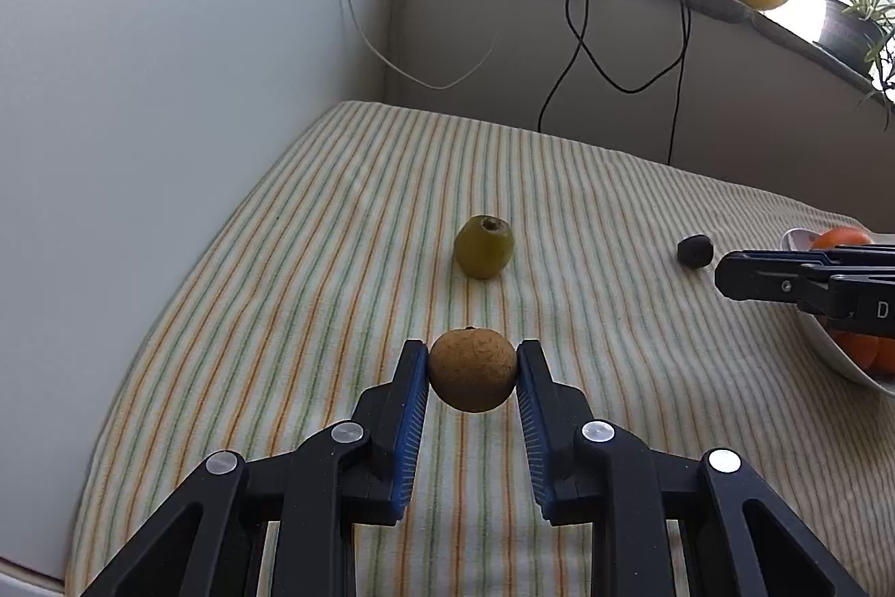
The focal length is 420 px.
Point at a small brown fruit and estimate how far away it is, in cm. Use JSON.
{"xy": [471, 365], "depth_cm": 10.4}
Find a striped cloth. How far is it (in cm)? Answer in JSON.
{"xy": [330, 267], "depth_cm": 21.3}
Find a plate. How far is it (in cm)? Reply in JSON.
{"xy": [797, 239], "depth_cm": 27.1}
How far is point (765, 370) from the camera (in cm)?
20.0
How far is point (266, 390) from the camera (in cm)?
15.4
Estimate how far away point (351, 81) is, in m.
0.405
